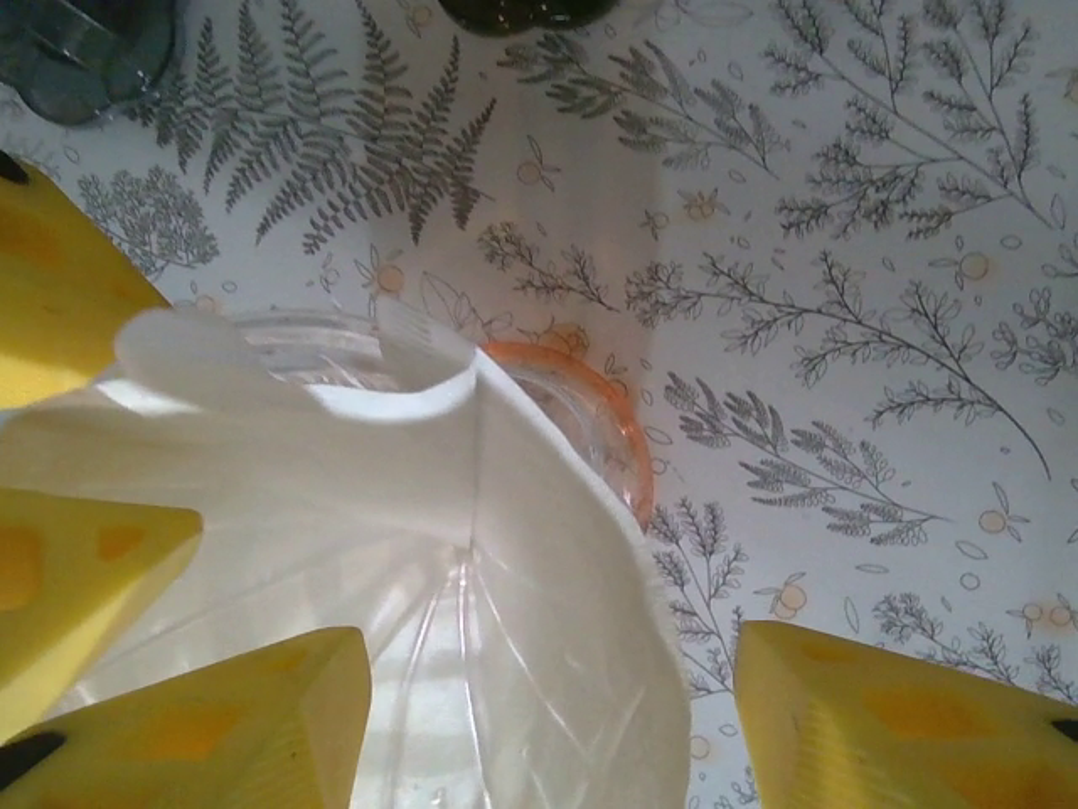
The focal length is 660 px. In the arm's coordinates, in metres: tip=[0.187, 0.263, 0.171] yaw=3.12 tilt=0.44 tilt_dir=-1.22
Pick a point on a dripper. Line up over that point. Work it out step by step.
Dripper: at (605, 407)
Going straight down, the gripper lands at: (618, 485)
Gap right in the picture ≈ -0.005 m
Gap up in the picture ≈ 0.030 m
Picture right, in the arm's axes = (cos(yaw), sin(yaw)) = (cos(3.12), sin(3.12)) = (-1.000, 0.022)
Picture up, in the arm's axes = (-sin(yaw), cos(yaw)) = (-0.022, -1.000)
Move = gap right * picture right + gap up * picture up = -0.005 * (-1.000, 0.022) + 0.030 * (-0.022, -1.000) = (0.004, -0.030) m
Target = tip + move = (0.187, 0.263) + (0.004, -0.030) = (0.191, 0.233) m
Distance to move = sqrt(0.004^2 + (-0.030)^2) = 0.030 m
Lined up already (within 0.02 m)? 0.030 >= 0.02, so no
